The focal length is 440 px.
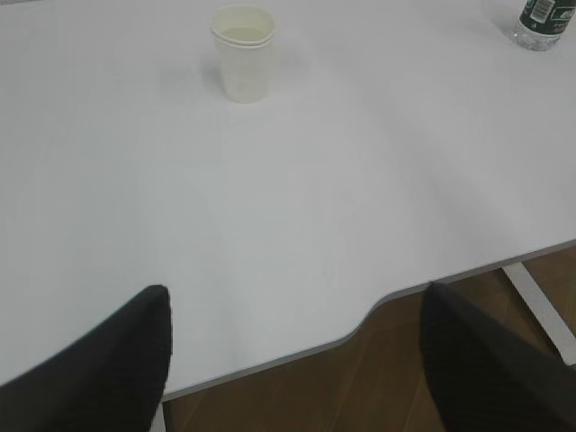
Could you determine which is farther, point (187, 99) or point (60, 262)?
point (187, 99)

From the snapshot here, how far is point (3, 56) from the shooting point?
57.2 cm

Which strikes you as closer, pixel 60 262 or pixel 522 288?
pixel 60 262

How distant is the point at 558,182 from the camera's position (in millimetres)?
472

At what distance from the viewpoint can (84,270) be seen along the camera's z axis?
38.7 centimetres

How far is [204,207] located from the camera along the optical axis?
0.43 m

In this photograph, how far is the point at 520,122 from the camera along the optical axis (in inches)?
20.81

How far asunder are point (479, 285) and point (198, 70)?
1.01 meters

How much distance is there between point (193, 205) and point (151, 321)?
341 millimetres

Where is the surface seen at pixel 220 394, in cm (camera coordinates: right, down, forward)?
(-15.7, 44.5, 102.6)

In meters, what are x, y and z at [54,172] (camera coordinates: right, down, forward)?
(-0.238, -0.030, 0.455)

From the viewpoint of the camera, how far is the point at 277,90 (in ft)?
1.81

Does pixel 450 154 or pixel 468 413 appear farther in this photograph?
pixel 450 154

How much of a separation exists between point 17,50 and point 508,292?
48.76 inches

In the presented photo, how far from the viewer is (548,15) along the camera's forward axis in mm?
583

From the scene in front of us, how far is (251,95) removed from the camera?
1.728 feet

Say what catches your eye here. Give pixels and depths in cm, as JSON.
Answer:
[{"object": "cup", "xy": [244, 53], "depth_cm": 47.0}]

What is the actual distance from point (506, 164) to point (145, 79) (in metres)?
0.44
